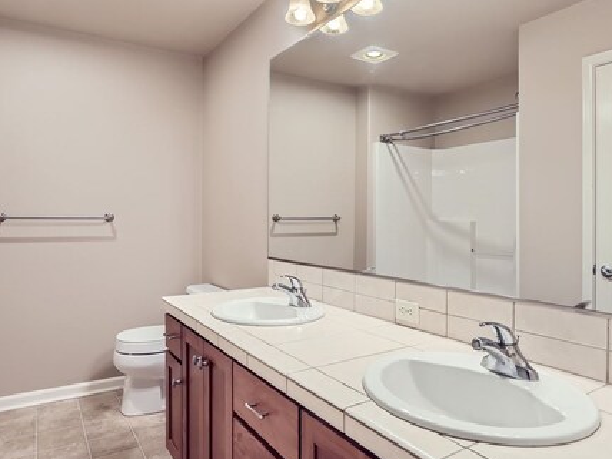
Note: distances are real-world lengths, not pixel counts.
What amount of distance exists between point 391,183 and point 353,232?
0.97ft

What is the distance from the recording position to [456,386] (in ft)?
3.63

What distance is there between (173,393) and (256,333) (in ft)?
2.53

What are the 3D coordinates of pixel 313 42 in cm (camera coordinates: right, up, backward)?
(4, 87, -203)

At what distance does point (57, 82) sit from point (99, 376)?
1.92m

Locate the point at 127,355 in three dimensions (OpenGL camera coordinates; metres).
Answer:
(-0.99, -0.70, -2.58)

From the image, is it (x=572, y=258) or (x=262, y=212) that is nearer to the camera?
(x=572, y=258)

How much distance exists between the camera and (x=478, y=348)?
106 cm

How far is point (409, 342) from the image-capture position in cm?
133

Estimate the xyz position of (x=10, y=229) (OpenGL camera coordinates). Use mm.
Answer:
(-1765, 6, -2780)

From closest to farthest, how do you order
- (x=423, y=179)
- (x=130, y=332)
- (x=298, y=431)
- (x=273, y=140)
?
(x=298, y=431) < (x=423, y=179) < (x=273, y=140) < (x=130, y=332)

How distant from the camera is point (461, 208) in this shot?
4.55ft

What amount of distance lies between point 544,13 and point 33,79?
2.87 meters

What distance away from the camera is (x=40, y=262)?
2868 millimetres

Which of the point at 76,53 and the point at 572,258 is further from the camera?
the point at 76,53

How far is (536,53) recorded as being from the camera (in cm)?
112

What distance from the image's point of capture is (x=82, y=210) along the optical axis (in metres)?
2.96

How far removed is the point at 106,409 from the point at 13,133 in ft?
5.75

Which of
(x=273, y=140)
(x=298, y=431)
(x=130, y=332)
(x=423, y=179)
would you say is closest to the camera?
(x=298, y=431)

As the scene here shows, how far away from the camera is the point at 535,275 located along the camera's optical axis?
1.15 m

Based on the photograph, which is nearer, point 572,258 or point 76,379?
point 572,258

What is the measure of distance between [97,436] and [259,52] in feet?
7.42

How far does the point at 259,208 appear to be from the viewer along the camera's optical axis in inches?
99.2
